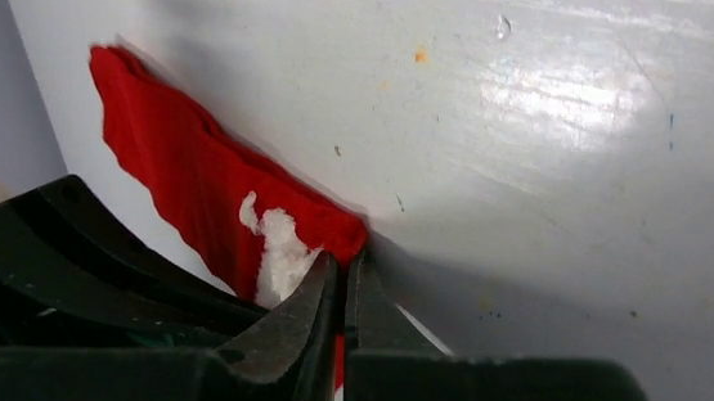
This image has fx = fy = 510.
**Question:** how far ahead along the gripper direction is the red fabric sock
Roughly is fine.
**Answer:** 0.08 meters

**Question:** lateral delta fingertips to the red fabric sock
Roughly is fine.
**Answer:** 0.08 meters to the left

